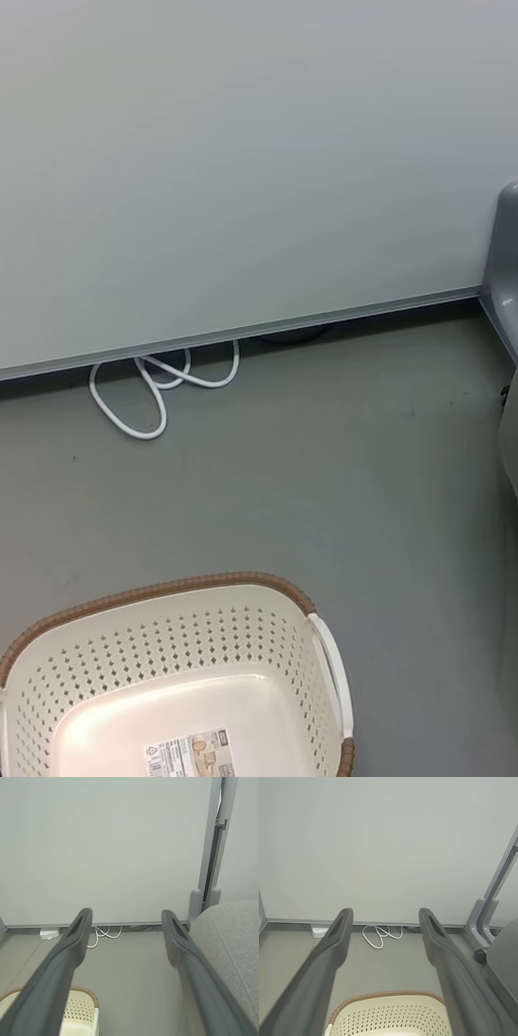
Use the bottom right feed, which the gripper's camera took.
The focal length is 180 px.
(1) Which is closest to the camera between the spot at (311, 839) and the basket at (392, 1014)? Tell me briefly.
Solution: That would be the basket at (392, 1014).
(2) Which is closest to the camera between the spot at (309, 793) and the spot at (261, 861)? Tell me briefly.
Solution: That would be the spot at (309, 793).
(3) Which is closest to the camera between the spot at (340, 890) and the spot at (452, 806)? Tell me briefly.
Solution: That would be the spot at (452, 806).
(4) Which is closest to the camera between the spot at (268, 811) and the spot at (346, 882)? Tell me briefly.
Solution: That would be the spot at (268, 811).
